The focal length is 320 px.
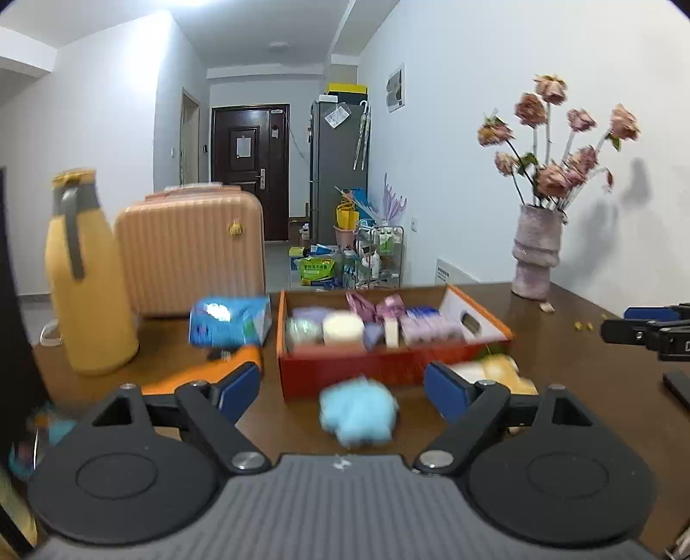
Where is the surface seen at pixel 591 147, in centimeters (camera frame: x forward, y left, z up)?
(54.5, -59.2, 33.8)

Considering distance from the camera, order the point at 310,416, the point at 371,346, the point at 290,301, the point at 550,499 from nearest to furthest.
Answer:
the point at 550,499 → the point at 310,416 → the point at 371,346 → the point at 290,301

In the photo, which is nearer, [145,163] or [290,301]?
[290,301]

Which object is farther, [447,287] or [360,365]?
[447,287]

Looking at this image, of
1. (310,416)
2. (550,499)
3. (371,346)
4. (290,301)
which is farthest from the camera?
(290,301)

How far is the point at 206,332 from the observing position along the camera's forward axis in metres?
0.492

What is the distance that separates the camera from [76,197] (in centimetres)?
30.1

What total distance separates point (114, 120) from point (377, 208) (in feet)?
8.227

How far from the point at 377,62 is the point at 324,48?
49.14 inches

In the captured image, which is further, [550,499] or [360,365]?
[360,365]

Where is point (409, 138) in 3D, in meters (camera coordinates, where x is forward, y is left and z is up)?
(1.984, -0.440, 1.015)

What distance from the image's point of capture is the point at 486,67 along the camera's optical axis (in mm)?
1046

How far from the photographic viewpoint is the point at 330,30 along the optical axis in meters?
2.644

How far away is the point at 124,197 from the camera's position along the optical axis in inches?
86.78

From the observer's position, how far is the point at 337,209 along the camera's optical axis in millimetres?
2849

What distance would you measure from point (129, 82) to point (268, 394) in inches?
116.92

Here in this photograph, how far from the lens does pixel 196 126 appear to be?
11.235 ft

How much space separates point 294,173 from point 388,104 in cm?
249.3

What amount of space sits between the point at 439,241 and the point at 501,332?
1363 mm

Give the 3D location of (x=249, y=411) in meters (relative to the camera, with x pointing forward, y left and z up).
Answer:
(0.361, 0.115, -0.150)

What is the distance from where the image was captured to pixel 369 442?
0.319 meters

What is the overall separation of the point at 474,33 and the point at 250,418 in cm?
166.8

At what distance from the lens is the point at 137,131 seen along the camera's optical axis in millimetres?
2051
